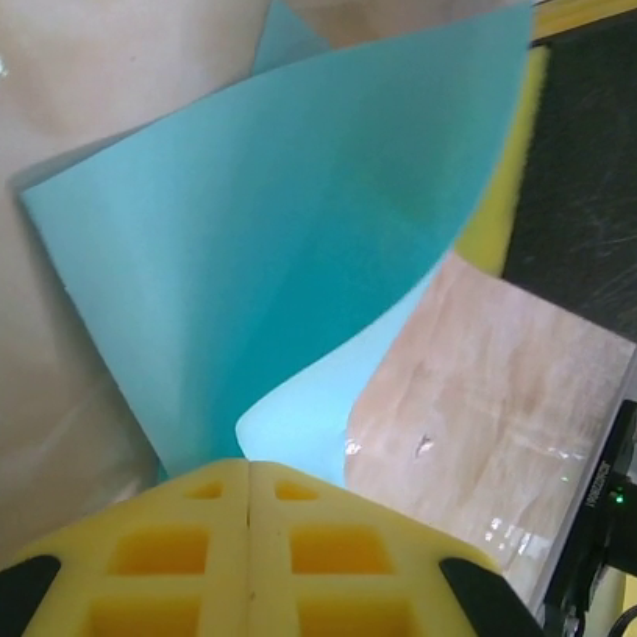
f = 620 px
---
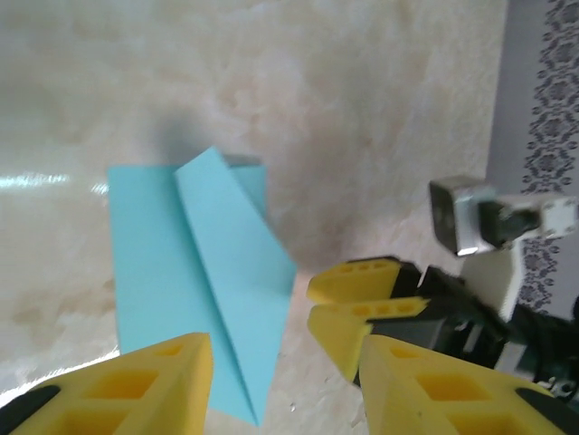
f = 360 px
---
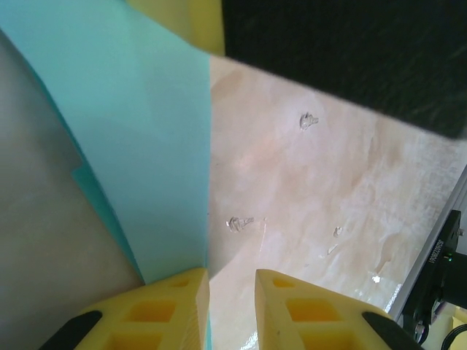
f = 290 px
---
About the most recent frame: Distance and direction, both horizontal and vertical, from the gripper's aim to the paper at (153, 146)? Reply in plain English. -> Translate 0.021 m left and 0.046 m up.
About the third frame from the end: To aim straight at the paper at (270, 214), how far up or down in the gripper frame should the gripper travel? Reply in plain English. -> Just 0.037 m up.
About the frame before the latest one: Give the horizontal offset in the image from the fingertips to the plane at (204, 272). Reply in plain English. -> My estimate is 0.048 m left.
